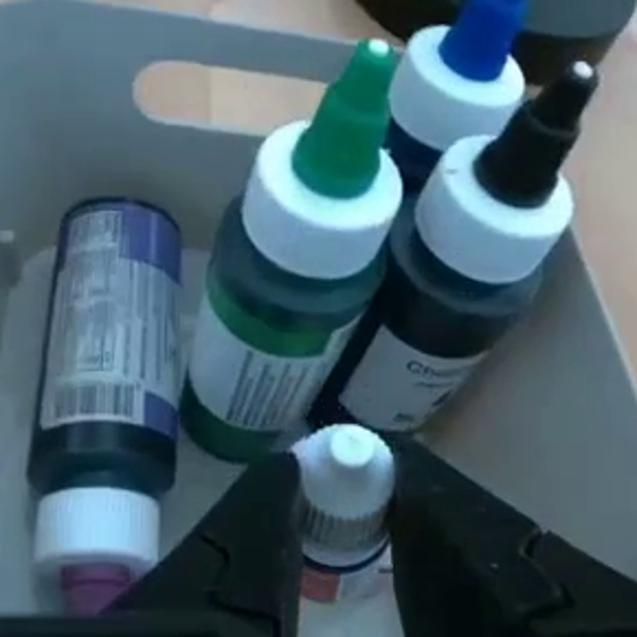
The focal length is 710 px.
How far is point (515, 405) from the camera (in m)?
0.17
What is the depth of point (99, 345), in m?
0.16
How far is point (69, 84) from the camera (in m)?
0.17
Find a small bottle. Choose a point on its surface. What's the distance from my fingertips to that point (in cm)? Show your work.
Where the fingertips would meet: at (342, 468), depth ≈ 10.9 cm
Small bottle: at (297, 249), depth ≈ 12.5 cm
Ahead = object depth - fingertip depth = 12.5 - 10.9 = 1.6 cm
Right of the fingertips ≈ -0.6 cm
Down from the fingertips ≈ -3.6 cm
Distance = sqrt(ahead^2 + right^2 + down^2) = sqrt(1.6^2 + (-0.6)^2 + (-3.6)^2) = 4.0 cm
